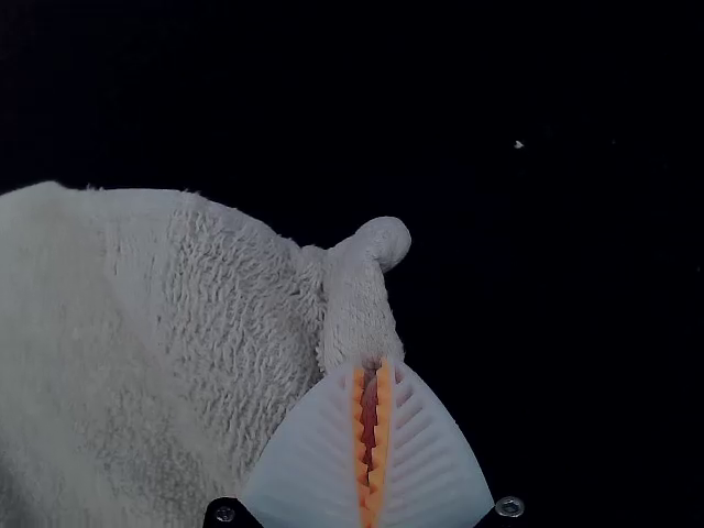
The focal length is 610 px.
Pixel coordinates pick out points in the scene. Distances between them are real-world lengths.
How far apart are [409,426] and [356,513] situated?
0.067 ft

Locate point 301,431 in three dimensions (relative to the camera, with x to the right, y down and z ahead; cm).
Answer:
(-1.1, 2.8, 10.8)

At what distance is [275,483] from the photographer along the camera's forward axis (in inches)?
3.87

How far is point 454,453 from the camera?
0.334ft

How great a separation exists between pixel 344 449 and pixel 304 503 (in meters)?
0.014

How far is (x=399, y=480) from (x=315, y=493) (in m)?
0.015

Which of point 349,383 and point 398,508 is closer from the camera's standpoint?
point 398,508

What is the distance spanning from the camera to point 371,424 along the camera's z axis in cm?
11.1

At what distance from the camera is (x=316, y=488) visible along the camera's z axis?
0.097 m

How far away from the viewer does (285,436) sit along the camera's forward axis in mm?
107

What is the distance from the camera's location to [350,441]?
0.106 meters

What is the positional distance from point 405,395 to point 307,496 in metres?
0.029

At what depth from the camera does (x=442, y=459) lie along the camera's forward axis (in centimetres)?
10.1

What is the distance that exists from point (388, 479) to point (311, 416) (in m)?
0.020

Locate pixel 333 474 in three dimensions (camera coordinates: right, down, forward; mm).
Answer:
(-4, 34, 100)

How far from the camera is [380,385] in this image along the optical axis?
11.6 centimetres

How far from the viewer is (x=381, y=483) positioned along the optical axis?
0.323ft

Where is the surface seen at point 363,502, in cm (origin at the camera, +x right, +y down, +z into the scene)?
(0.1, 3.8, 9.6)
